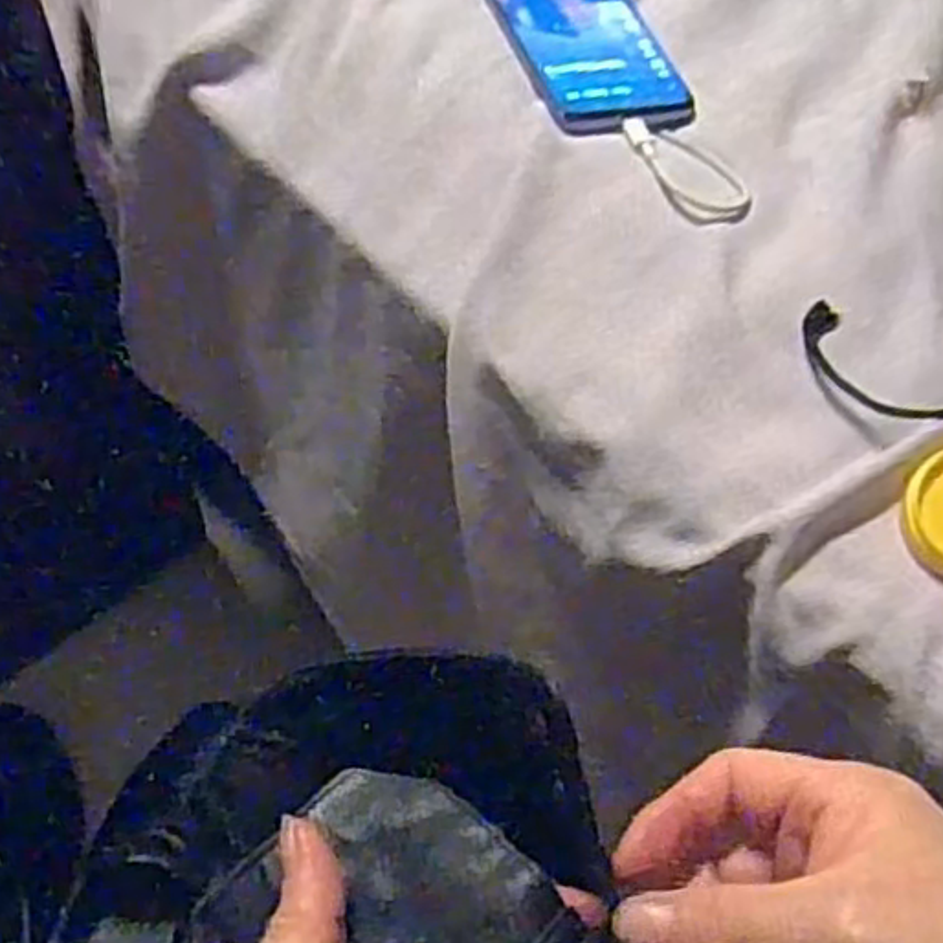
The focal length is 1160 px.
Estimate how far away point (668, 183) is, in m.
0.52
